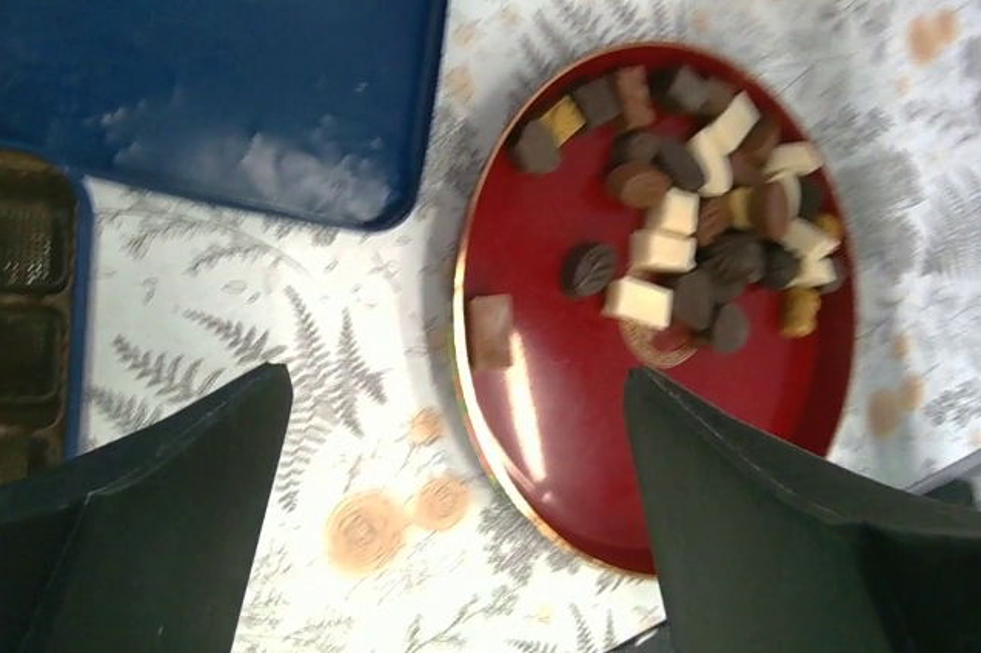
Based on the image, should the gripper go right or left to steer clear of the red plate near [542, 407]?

Left

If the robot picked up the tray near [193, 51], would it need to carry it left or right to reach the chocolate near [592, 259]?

Right

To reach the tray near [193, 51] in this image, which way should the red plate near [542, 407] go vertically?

Up

